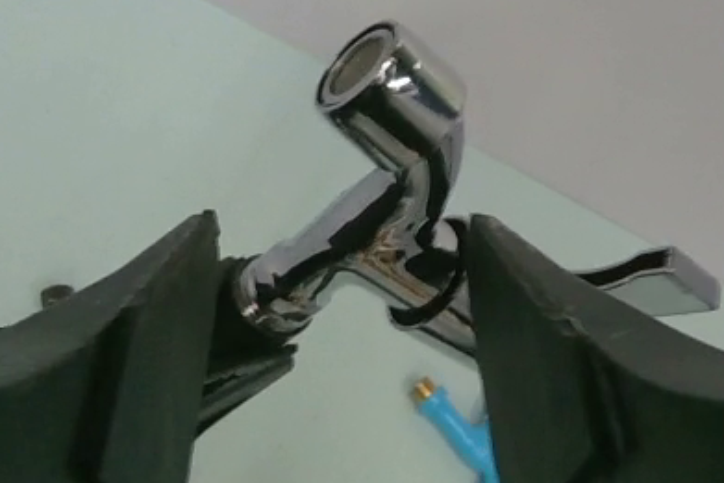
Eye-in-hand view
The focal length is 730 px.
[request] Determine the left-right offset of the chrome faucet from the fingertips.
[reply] 0.008 m right
